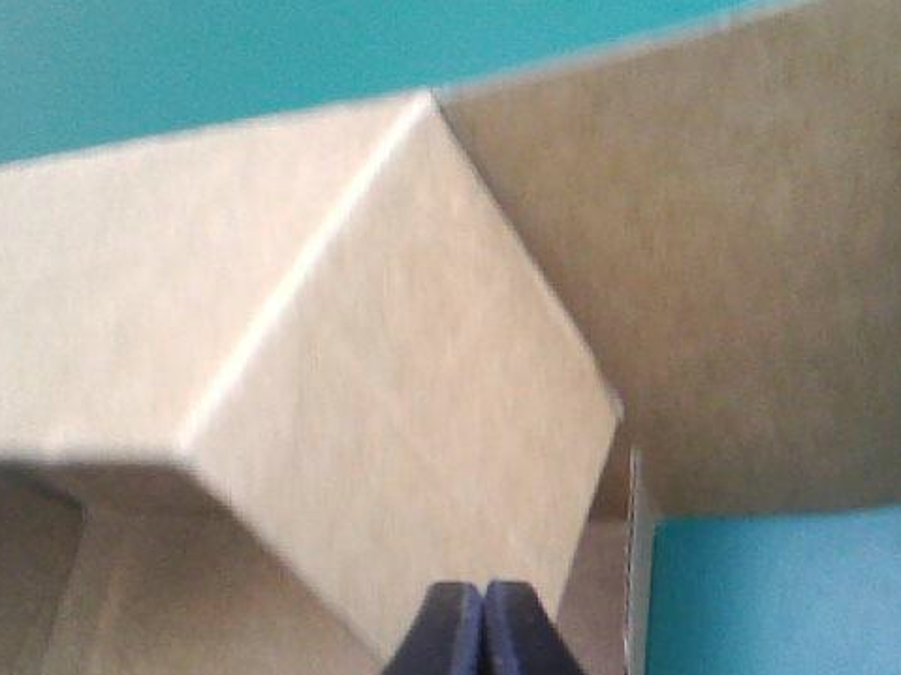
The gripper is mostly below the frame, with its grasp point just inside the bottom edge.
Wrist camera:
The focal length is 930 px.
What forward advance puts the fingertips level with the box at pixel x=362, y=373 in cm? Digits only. 8
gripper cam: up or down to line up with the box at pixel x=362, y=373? up
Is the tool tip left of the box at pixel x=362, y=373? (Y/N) N
